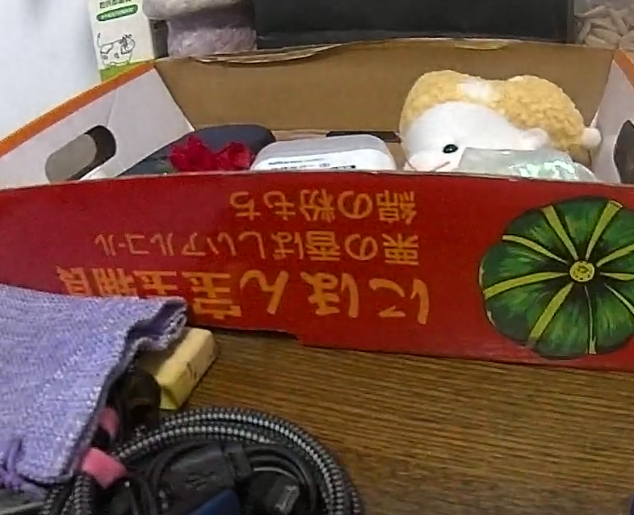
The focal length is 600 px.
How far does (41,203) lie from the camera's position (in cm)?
22.2

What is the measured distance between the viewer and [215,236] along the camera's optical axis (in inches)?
8.05

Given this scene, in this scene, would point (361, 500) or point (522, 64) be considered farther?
point (522, 64)

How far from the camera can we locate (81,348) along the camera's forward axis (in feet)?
0.613

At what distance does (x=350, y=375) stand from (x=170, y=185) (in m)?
0.091

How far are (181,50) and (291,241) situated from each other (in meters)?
0.441

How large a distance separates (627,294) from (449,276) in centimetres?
5.7

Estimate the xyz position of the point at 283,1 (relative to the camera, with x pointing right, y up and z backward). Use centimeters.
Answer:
(-3.7, 22.4, -49.4)

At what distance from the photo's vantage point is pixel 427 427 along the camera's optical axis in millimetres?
181

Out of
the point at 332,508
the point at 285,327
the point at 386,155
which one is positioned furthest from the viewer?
the point at 386,155

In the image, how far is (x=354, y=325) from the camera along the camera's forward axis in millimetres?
209

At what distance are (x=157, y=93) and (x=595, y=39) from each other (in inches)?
12.86

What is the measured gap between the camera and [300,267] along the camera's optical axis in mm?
201

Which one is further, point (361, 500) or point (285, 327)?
point (285, 327)

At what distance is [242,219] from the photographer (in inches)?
7.78

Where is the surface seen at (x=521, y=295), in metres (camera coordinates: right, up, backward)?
(0.064, -0.011, -0.181)

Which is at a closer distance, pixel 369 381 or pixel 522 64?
pixel 369 381

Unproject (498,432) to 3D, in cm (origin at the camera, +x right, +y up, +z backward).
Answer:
(5.6, -5.4, -17.4)

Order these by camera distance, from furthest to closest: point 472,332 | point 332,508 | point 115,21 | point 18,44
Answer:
point 18,44, point 115,21, point 472,332, point 332,508

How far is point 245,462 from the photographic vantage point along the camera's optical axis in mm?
159

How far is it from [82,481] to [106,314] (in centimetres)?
6.4

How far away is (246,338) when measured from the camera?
23.4 centimetres

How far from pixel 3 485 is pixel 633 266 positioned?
202mm
